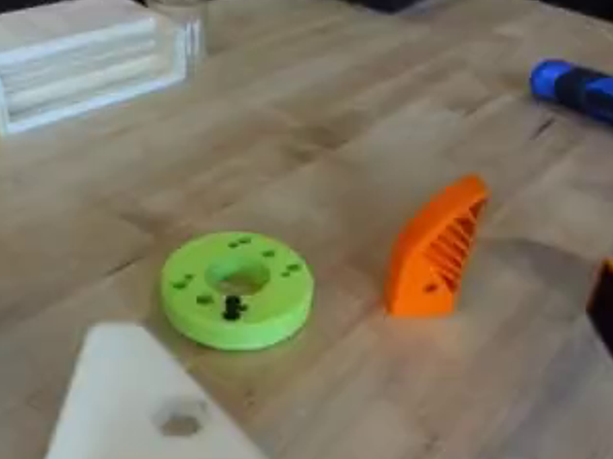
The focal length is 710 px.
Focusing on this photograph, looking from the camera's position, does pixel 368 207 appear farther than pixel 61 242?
Yes

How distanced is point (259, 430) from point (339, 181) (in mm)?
244

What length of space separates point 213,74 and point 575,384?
1.437 ft

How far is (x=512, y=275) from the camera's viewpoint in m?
0.471

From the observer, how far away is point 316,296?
0.433 meters

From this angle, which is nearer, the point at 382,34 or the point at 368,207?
the point at 368,207

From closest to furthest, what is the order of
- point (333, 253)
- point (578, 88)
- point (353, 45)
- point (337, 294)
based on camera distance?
1. point (337, 294)
2. point (333, 253)
3. point (578, 88)
4. point (353, 45)

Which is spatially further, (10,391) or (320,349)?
(320,349)

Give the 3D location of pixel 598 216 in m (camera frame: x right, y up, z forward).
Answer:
(0.216, 0.009, 0.540)

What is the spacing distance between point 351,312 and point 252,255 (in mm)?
69

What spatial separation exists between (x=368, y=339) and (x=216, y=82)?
0.351 metres

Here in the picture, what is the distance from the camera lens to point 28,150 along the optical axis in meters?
0.537

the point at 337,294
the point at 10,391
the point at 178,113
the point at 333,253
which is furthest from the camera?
the point at 178,113

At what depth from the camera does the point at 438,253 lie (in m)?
0.400

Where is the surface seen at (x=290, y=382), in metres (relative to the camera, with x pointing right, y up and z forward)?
(-0.008, -0.081, 0.375)

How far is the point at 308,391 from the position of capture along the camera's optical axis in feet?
1.219

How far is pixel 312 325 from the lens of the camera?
1.351 feet

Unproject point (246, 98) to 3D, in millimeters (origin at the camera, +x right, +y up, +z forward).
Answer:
(-55, 120, 647)

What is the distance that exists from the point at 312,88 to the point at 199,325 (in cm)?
35.3

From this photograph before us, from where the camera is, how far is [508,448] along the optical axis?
0.355m

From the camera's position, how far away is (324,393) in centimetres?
37.1

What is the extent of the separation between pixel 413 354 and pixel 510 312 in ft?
0.255

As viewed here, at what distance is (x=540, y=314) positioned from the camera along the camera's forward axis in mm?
441
